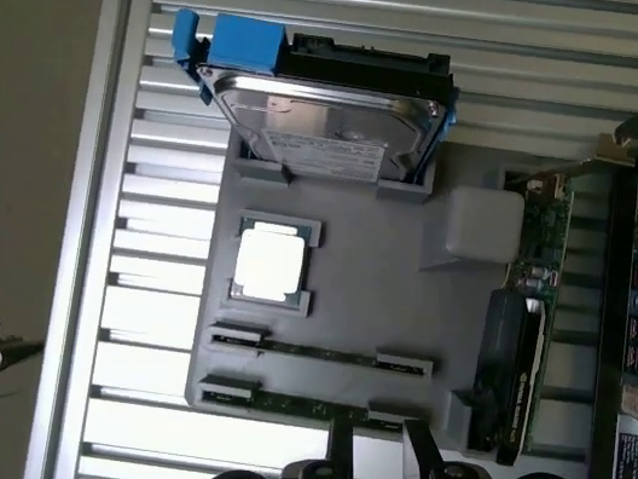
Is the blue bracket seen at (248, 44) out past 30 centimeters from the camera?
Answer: No
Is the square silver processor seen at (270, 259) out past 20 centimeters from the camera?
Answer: Yes
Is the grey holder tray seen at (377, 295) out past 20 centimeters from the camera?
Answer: Yes
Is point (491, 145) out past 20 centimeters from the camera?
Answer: Yes
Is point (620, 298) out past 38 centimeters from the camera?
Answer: No
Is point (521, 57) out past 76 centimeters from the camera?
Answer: No
